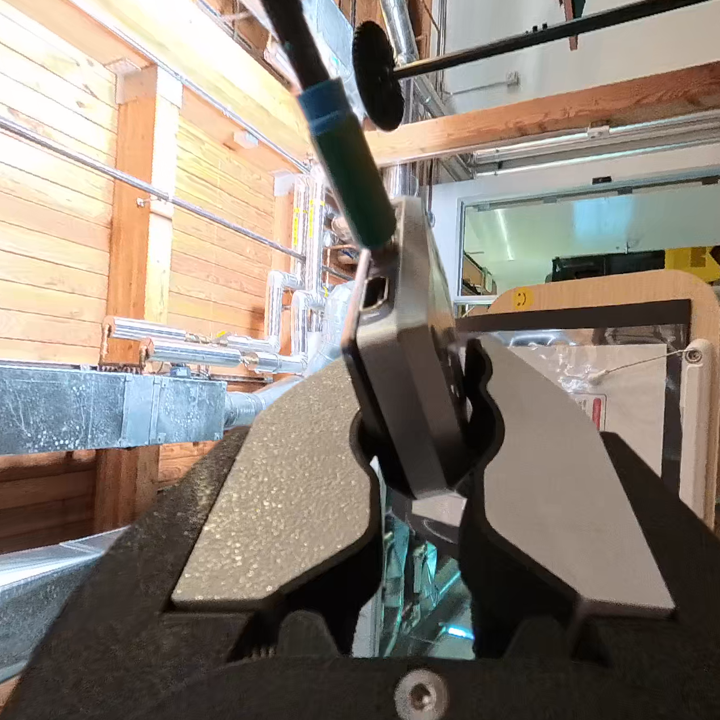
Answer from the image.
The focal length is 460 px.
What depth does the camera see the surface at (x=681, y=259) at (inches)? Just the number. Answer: 177.7
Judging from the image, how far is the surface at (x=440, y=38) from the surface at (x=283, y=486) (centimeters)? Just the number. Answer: 597.1
